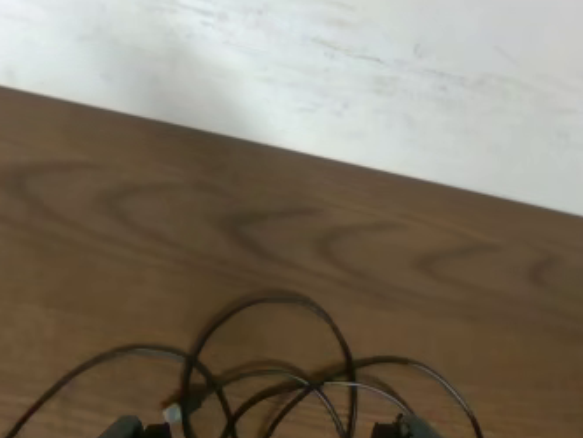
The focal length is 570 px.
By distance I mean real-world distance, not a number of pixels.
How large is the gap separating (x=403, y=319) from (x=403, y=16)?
0.267 metres

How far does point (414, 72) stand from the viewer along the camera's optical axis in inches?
19.92

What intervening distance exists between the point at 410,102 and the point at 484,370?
0.855 ft

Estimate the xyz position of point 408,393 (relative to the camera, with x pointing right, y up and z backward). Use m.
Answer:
(0.104, -0.155, -0.502)

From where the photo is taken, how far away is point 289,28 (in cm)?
47.3

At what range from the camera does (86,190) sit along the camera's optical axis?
0.508 m

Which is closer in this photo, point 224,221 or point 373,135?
point 224,221

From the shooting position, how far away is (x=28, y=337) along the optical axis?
430 millimetres

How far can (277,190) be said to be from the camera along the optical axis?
0.571 m

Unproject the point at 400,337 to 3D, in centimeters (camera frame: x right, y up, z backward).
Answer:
(10.0, -11.0, -52.7)

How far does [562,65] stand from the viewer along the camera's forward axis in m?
0.493

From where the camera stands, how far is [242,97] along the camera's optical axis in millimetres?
540

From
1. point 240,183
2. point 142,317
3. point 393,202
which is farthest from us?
point 393,202

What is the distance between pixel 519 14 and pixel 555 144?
17.4cm

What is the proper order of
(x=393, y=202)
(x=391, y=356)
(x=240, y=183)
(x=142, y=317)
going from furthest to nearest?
(x=393, y=202) > (x=240, y=183) > (x=391, y=356) > (x=142, y=317)

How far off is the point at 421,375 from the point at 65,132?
39.9 cm

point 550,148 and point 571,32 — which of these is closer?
point 571,32

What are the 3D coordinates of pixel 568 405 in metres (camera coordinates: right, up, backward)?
(0.265, -0.179, -0.543)

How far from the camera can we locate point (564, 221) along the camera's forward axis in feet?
2.188

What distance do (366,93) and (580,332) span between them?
334 mm

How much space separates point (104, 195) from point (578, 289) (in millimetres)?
503

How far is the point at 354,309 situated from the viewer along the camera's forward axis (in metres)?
0.528
